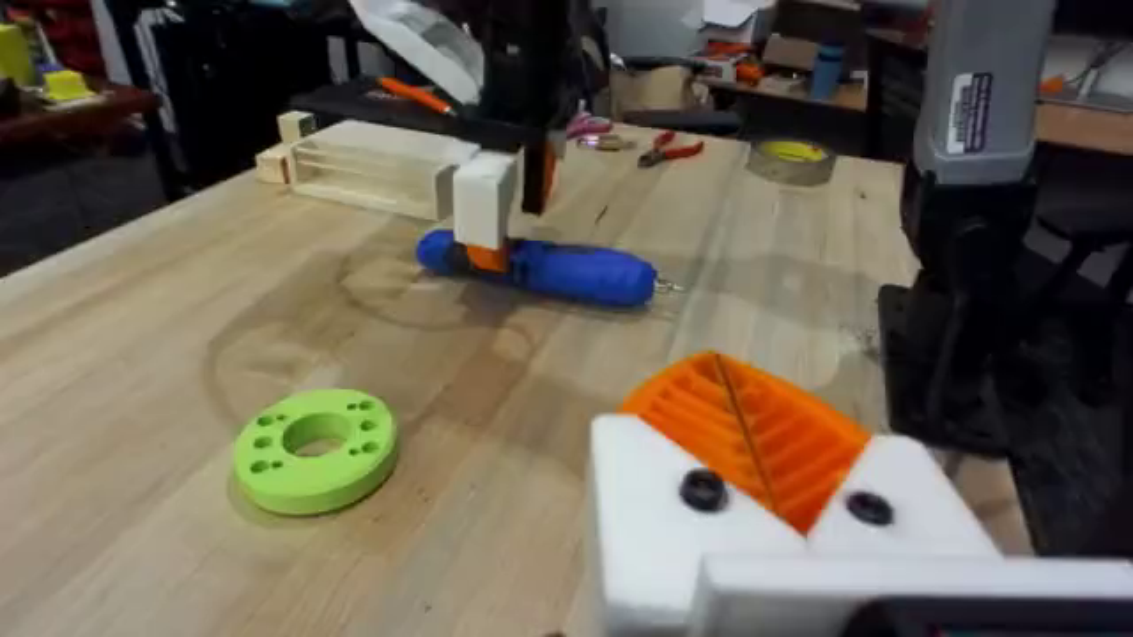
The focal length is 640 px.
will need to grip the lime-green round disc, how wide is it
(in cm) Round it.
9
